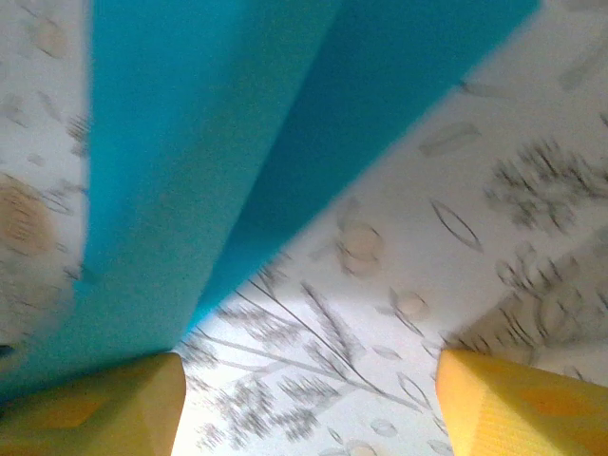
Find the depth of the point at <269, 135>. 3.2 inches
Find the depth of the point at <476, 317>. 3.4 inches
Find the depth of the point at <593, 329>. 3.1 inches
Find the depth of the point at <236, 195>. 3.5 inches
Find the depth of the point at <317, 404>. 4.4 inches
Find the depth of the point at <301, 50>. 2.9 inches
